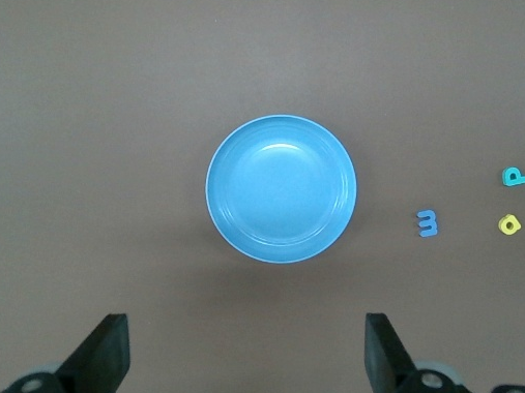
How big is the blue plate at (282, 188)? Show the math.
Actual size ~ 20.0 cm
Opposite edges: (205, 189), (356, 189)
Size in pixels = 356 - 205 = 151 px
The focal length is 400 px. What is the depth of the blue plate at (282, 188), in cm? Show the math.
Distance from the camera = focal length * actual size / size in pixels = 400 * 20.0 / 151 = 53.0 cm
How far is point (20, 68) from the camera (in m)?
0.538
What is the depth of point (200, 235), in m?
0.561
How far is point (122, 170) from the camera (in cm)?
55.2
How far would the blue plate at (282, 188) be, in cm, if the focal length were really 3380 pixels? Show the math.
Distance from the camera = focal length * actual size / size in pixels = 3380 * 20.0 / 151 = 447.7 cm
